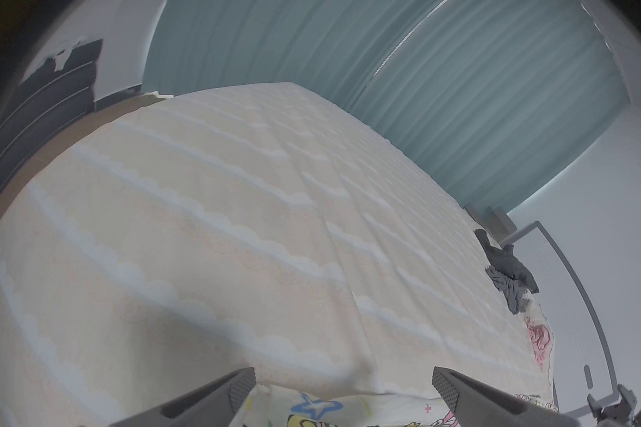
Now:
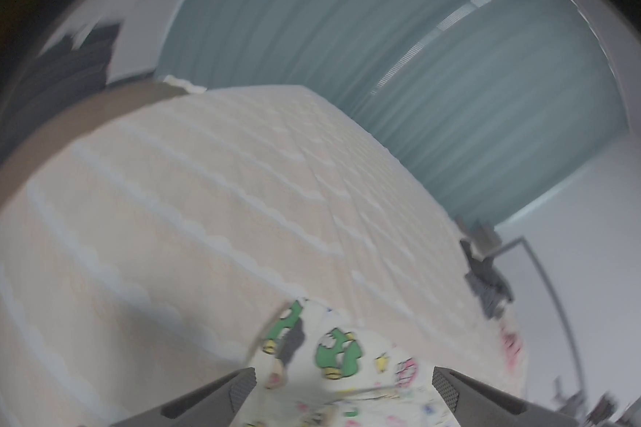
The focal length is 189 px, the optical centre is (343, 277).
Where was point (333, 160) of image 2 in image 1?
[325, 154]
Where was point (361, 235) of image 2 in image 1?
[368, 244]
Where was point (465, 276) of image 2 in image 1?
[487, 270]
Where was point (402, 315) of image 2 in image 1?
[427, 343]
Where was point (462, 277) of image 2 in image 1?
[484, 272]
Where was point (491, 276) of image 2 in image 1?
[513, 267]
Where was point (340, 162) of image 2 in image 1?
[334, 156]
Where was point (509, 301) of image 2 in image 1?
[533, 292]
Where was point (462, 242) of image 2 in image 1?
[477, 232]
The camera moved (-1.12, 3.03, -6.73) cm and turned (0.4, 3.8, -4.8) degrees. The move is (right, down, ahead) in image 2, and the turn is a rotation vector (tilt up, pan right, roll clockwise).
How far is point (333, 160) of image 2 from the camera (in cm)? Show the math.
Same point in image 1: (325, 154)
Lens distortion: too large to triangulate
Depth by eye ≈ 38.5 cm
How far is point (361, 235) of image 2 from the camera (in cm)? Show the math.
Same point in image 1: (368, 244)
Lens distortion: small
Corrected for the turn = (368, 244) rotated by (-0.4, -3.8, 4.8) degrees = (358, 247)
Shift in y = 247 − 235 = 12 px
Pixels from centre = 247 − 277 = -30 px
Depth = (focal length × move down − pixels from centre × move ahead) / shift = (189 × 3.03 − (-30) × (-6.73)) / 12 = (572.67 − 201.9) / 12 = 370.77 / 12 = 30.9 cm
